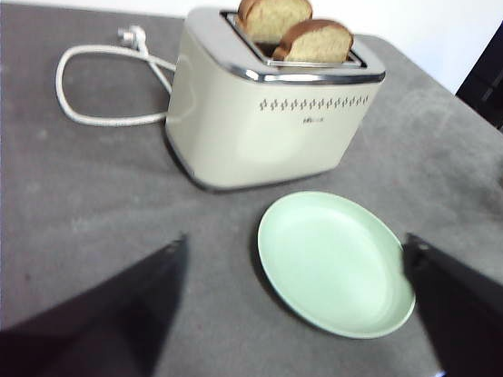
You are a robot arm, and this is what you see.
Is the toaster located at the right of the gripper, in this picture? (Y/N)
N
Tell me how much farther the gripper must advance to line up with the toaster. Give it in millimeters.
318
The pale mint-green plate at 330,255 on the left side of the tool? (Y/N)
N
How far am I from the bread at 269,12, measured at the fingertips? Give it in millimeters.
410
In the direction the fingers point, how far is the pale mint-green plate ahead of the jaws? Give it in millimeters.
314
